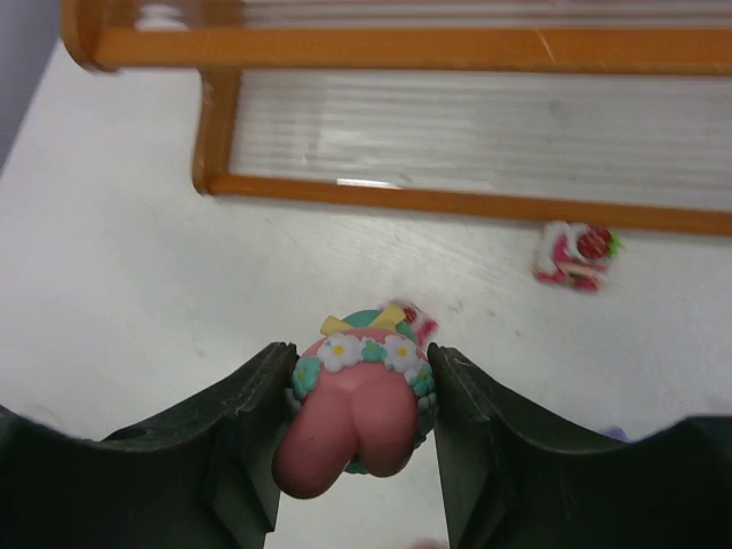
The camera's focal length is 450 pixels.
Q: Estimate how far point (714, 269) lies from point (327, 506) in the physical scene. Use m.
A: 0.342
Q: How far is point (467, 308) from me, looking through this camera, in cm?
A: 35.1
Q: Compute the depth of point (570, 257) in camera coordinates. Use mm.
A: 292
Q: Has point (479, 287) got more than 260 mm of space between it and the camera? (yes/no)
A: yes
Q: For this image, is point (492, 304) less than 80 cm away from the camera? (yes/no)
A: yes
